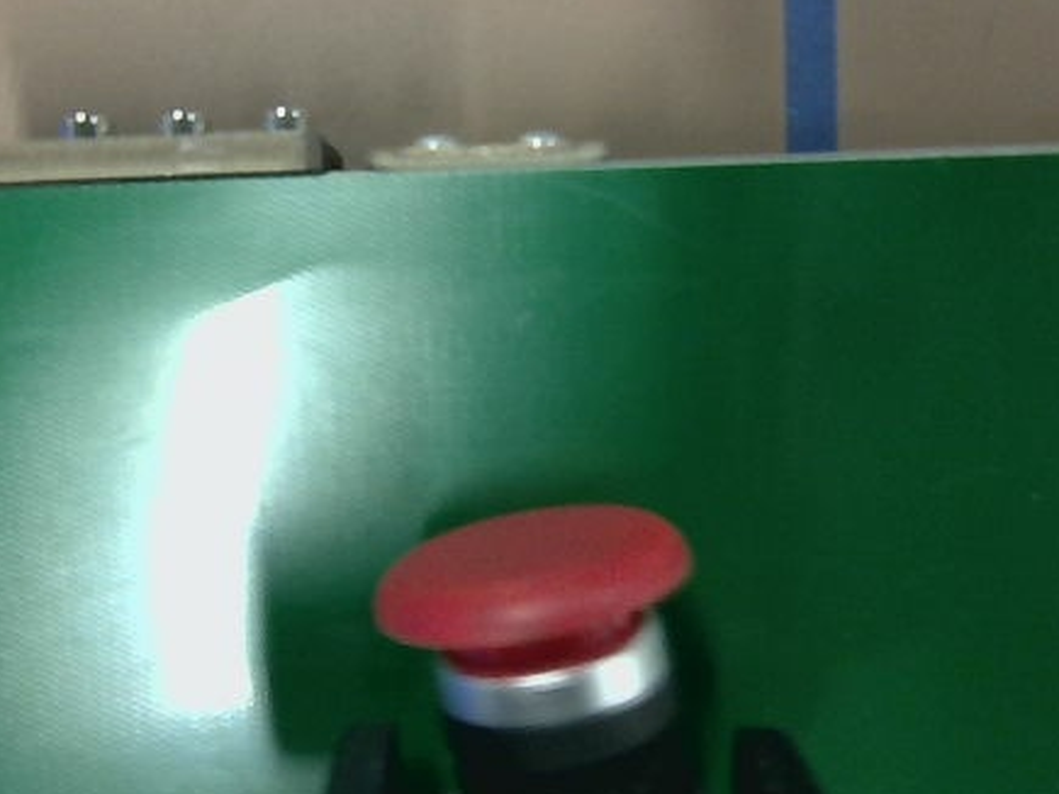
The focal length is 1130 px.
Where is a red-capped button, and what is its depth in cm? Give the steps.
Pixel: (527, 580)
Edges: (377, 603), (691, 565)
Apparent size = √((691 - 377)² + (603 - 565)²) = 316 px
Actual size ≈ 3.9 cm
Depth = focal length · actual size / apparent size = 1130 · 3.9 / 316 = 13.9 cm
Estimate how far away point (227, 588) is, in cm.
16.1
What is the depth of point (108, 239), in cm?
15.7
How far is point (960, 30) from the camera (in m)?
0.222
